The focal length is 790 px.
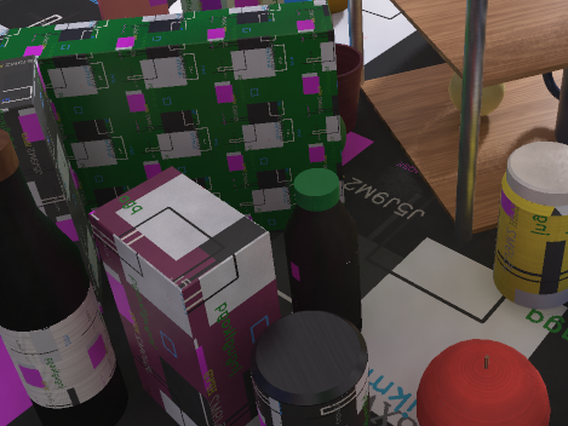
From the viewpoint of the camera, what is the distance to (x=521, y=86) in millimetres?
834

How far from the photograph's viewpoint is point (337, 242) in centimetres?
53.0

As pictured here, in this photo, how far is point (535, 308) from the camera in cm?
59.7

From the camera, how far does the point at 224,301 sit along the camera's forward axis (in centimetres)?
45.2

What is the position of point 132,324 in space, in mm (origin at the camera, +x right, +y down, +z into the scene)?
(-97, 72, 525)

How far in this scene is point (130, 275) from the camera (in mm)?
476

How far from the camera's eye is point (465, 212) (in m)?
0.646

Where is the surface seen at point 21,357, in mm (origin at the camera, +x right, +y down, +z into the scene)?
(-160, 88, 505)

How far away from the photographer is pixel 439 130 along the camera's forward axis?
787 mm

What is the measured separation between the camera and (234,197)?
672 millimetres

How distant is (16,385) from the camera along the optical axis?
23.77 inches

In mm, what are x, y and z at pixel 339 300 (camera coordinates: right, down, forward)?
(40, 62, 562)
